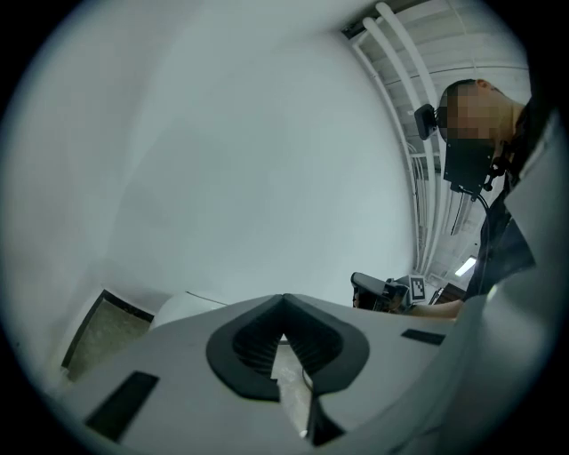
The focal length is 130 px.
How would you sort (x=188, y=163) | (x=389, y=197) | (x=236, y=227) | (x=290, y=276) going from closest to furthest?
(x=188, y=163) < (x=236, y=227) < (x=290, y=276) < (x=389, y=197)

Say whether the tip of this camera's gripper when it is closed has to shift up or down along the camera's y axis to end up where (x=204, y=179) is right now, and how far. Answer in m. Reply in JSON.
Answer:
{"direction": "up", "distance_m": 0.278}

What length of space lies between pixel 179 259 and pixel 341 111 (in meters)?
1.47

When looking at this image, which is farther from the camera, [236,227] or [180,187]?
[236,227]

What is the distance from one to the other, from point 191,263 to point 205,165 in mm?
508

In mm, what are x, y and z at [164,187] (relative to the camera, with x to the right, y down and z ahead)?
(-546, -180, 477)

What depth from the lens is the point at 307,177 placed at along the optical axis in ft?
2.67

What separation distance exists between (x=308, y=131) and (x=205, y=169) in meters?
0.65

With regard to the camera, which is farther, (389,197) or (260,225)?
(389,197)

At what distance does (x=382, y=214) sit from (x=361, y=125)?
1007 millimetres

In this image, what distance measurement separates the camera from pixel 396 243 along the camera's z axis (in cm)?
186.2

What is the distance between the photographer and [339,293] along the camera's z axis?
53.05 inches

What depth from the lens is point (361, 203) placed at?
1131 mm

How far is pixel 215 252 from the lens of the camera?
26.48 inches

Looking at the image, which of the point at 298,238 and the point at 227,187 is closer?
the point at 227,187

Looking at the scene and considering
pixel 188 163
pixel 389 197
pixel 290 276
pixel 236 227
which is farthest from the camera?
pixel 389 197

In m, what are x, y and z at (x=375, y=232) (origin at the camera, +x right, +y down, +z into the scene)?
(1.056, 0.058, 1.389)

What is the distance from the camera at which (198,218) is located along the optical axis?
1.937ft

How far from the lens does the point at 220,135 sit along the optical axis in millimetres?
531

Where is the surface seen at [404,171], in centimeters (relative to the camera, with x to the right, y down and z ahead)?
(175.5, -81.3, 149.0)

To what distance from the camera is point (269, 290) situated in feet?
2.92

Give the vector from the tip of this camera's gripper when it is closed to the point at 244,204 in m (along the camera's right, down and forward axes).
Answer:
(-0.223, -0.172, 0.572)

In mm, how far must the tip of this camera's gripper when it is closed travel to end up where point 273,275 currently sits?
826

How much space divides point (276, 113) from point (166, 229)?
83.9 centimetres

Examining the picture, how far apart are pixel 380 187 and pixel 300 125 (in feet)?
3.58

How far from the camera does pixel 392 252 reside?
1.87 m

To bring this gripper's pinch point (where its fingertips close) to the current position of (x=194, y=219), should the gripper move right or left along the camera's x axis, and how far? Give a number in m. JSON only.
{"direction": "left", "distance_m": 0.450}
